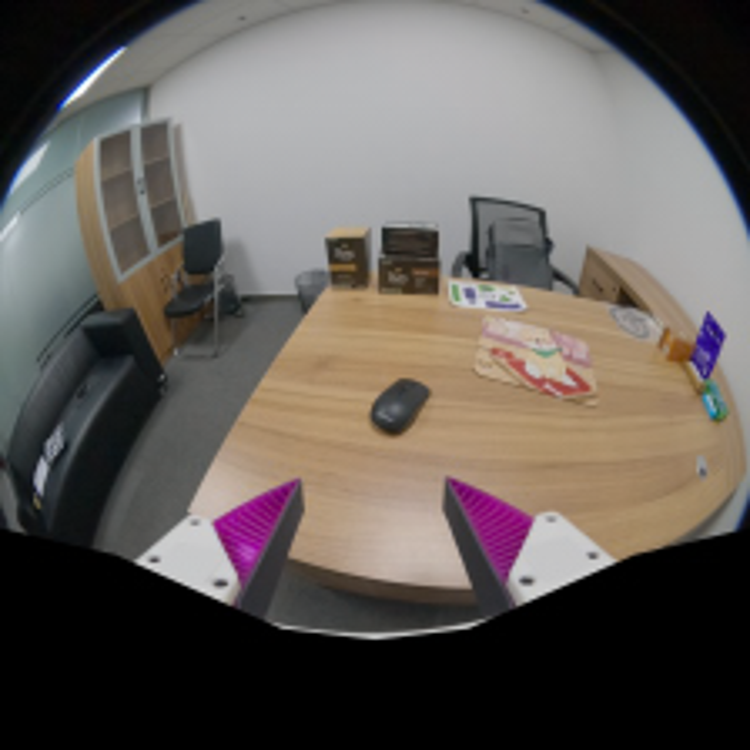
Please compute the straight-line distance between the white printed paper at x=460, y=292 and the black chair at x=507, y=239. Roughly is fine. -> Approx. 727 millimeters.
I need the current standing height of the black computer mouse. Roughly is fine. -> Approx. 32 millimeters.
